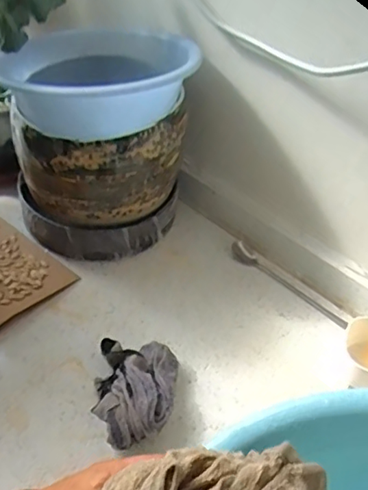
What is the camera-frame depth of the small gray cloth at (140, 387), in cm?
53.6
